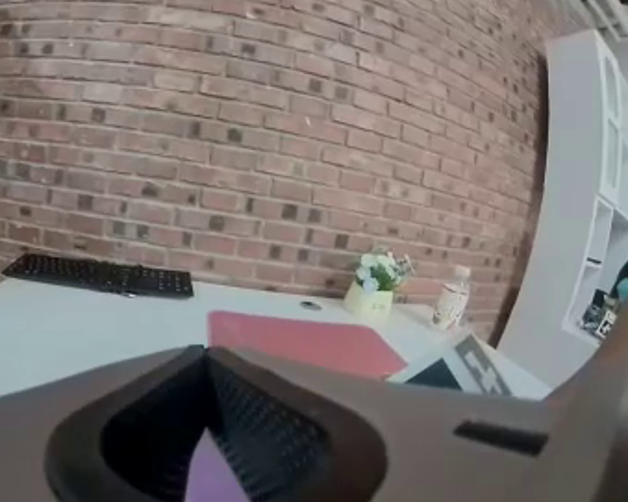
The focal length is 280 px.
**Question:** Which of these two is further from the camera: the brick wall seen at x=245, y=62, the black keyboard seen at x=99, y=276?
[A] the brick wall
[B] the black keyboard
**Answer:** [A] the brick wall

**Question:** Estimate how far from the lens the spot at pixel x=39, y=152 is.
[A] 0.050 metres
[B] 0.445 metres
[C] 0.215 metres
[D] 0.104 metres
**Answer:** [B] 0.445 metres

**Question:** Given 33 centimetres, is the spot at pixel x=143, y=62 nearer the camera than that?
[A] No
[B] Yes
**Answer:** [A] No

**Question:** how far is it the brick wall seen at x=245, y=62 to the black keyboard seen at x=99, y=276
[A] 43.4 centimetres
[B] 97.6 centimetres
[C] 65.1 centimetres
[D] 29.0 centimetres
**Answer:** [C] 65.1 centimetres

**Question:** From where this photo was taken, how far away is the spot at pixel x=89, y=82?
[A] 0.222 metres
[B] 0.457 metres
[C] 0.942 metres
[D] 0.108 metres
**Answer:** [B] 0.457 metres

